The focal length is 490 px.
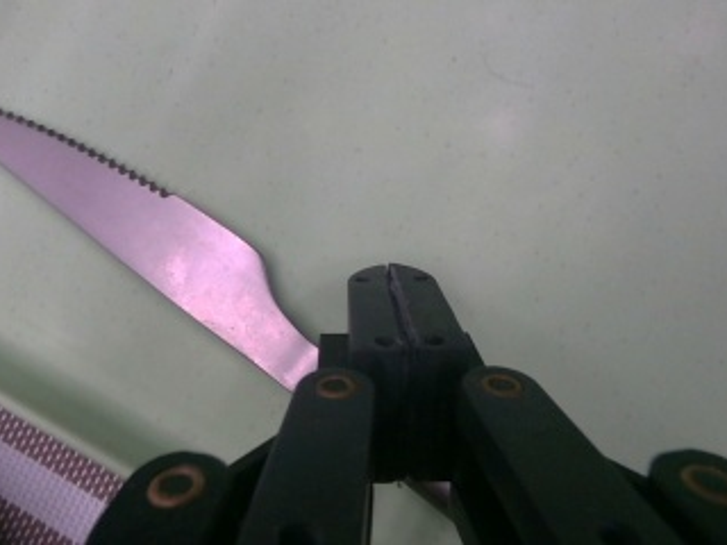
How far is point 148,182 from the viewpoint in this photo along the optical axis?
0.121 m

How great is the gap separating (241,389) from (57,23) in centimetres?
11.0

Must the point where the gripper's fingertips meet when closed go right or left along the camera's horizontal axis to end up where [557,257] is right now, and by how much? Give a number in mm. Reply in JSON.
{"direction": "right", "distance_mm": 39}

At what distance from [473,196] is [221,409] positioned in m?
0.078

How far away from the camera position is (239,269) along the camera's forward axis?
0.386ft

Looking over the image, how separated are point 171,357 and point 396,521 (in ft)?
0.207

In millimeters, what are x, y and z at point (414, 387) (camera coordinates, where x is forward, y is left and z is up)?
(75, -8, -17)

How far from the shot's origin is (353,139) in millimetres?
120

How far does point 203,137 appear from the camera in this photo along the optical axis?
12.2 cm

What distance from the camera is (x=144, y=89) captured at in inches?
4.92

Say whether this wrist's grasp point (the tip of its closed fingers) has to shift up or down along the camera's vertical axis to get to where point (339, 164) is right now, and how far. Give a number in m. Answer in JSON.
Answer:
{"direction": "up", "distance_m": 0.034}

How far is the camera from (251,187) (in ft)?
0.394

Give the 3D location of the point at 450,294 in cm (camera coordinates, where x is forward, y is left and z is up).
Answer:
(11.5, -2.0, -0.5)

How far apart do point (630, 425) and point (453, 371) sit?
0.061 meters

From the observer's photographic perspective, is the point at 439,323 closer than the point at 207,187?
Yes

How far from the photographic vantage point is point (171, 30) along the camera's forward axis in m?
0.127

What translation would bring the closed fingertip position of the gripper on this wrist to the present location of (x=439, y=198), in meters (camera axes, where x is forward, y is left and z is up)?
(0.004, -0.012, 0.025)

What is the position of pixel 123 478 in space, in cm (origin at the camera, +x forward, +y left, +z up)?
(11.3, 5.6, -4.8)

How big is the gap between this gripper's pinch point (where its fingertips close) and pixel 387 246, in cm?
1.4

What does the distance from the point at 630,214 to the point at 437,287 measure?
5.6 cm

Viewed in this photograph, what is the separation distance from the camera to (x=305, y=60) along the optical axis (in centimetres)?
12.4

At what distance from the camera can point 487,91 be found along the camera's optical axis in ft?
0.394

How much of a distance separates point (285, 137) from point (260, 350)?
0.172ft
